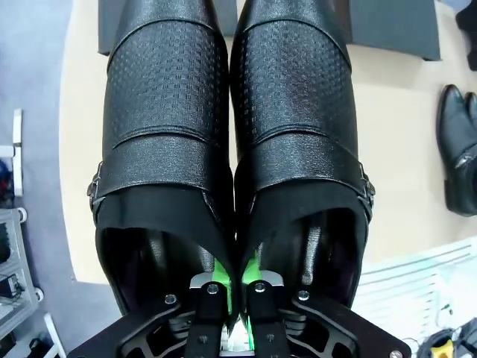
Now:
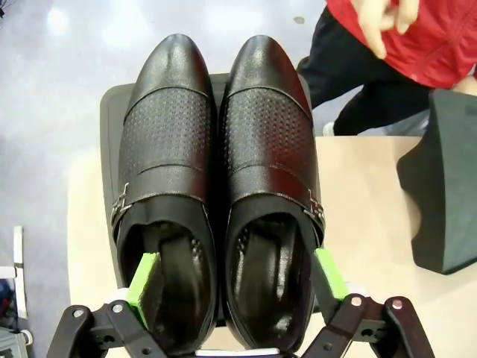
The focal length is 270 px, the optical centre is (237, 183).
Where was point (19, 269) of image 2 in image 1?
[17, 148]
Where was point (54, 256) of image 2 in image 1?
[50, 129]
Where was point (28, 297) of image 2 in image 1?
[25, 175]
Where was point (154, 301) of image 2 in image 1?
on the gripper
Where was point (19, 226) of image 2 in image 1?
[19, 109]
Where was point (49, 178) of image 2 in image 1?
[48, 62]
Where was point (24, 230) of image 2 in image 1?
[24, 112]
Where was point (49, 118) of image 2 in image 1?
[49, 12]
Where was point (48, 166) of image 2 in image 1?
[48, 52]
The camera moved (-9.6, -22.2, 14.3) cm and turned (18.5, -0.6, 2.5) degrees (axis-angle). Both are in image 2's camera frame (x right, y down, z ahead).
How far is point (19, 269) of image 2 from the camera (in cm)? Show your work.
Same point in image 1: (17, 148)
Lens distortion: too large to triangulate
Estimated depth ≈ 108.0 cm
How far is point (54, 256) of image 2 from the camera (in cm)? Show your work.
Same point in image 1: (50, 129)
Lens distortion: too large to triangulate
Estimated depth ≈ 115.2 cm
